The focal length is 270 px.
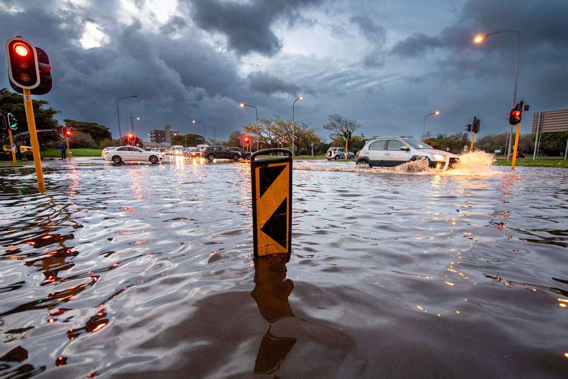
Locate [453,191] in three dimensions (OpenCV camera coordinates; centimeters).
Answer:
(395, 4, 637)

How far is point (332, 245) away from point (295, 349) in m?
1.54

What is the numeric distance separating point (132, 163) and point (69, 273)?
23441 mm

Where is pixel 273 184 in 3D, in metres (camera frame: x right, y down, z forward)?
(-0.10, -0.04, 2.32)

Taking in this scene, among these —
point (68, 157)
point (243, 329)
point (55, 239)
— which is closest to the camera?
point (243, 329)

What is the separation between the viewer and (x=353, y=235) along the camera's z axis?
306 centimetres

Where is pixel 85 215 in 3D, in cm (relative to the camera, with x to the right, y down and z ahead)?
(-296, 39, 394)

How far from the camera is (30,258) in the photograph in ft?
7.68

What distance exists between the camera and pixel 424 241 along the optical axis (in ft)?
9.29

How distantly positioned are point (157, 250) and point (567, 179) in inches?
521

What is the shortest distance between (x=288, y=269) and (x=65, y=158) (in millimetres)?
36949

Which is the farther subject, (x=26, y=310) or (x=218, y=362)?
(x=26, y=310)

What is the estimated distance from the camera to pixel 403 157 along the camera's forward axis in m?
12.3

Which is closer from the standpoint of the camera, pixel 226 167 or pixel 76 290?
pixel 76 290

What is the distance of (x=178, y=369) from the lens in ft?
3.84

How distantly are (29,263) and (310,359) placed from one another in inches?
98.7

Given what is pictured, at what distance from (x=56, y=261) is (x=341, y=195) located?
488 centimetres

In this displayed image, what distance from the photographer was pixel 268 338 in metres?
1.37

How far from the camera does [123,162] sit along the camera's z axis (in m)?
23.4

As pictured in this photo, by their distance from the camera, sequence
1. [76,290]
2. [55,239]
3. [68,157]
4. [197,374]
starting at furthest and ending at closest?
[68,157], [55,239], [76,290], [197,374]

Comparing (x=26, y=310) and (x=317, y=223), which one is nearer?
(x=26, y=310)

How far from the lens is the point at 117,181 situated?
28.5 ft

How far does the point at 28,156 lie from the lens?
25.8 metres
